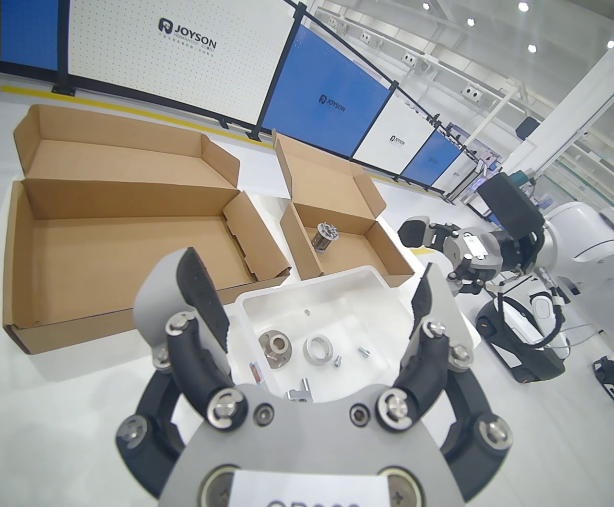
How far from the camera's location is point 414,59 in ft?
13.769

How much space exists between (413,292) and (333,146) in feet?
6.203

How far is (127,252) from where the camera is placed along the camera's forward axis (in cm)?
34.8

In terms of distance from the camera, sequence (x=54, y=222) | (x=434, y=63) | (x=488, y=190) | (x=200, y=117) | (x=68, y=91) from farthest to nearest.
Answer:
(x=434, y=63)
(x=200, y=117)
(x=68, y=91)
(x=54, y=222)
(x=488, y=190)

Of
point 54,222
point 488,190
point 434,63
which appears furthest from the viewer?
point 434,63

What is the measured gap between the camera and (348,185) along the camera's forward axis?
751 mm

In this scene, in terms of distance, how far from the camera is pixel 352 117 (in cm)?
202.5

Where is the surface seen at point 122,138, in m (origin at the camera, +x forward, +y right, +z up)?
(0.457, -0.385, 0.243)

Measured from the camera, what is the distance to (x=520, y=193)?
223 mm

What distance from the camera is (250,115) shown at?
1740 mm

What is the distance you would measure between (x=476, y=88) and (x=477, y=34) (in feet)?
2.977

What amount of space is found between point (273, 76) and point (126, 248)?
1768mm

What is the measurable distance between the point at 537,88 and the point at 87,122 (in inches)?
219.69

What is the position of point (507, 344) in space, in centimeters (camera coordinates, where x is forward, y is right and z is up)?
(155.3, 143.3, -63.7)

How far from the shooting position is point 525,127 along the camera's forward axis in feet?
10.707

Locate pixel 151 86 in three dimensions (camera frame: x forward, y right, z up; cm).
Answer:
(135.0, -96.1, 104.7)

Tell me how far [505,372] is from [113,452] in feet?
7.478

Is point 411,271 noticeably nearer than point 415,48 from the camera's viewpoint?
Yes

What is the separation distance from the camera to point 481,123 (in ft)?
12.868

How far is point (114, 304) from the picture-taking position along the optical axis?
294 millimetres

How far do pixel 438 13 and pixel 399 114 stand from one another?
12.168 feet

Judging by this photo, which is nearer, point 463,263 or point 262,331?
point 463,263

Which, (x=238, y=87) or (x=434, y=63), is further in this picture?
(x=434, y=63)
